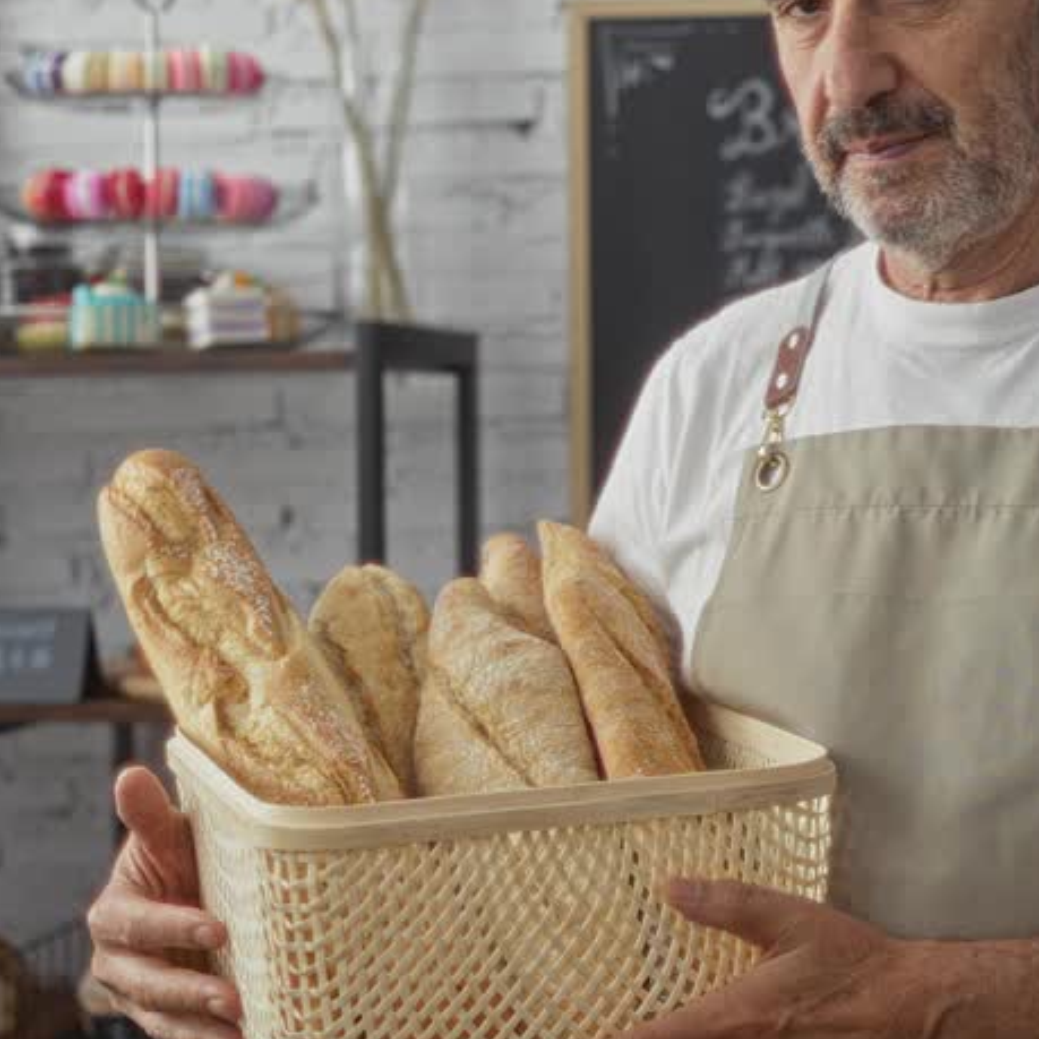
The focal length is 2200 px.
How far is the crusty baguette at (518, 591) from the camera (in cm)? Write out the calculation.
Endpoints: (510, 531), (526, 631)
Actual span ≈ 6.9 cm
Span in pixels = √((526 − 510)² + (631 − 531)²) = 101 px
Depth = focal length × actual span ÷ span in pixels = 2200 × 6.9 ÷ 101 = 150.3 cm
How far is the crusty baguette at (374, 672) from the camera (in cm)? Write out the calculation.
Endpoints: (314, 603), (416, 790)
Actual span ≈ 14.0 cm
Span in pixels = √((416 − 314)² + (790 − 603)²) = 213 px
Depth = focal length × actual span ÷ span in pixels = 2200 × 14.0 ÷ 213 = 144.6 cm
